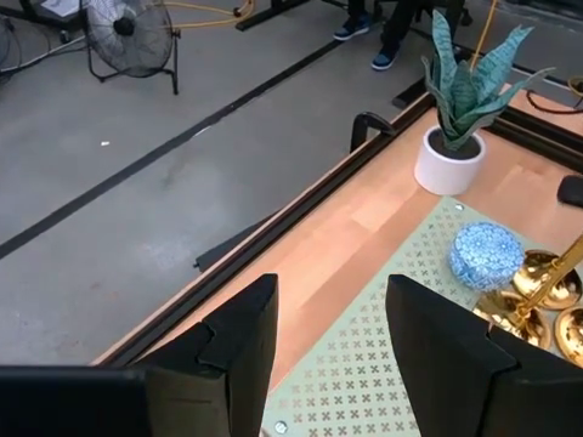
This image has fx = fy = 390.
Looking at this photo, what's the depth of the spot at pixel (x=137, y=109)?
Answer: Around 2.25 m
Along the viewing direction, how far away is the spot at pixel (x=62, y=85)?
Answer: Around 2.41 m
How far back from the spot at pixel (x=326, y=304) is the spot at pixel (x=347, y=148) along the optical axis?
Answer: Around 1.49 m
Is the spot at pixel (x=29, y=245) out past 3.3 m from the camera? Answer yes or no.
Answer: No
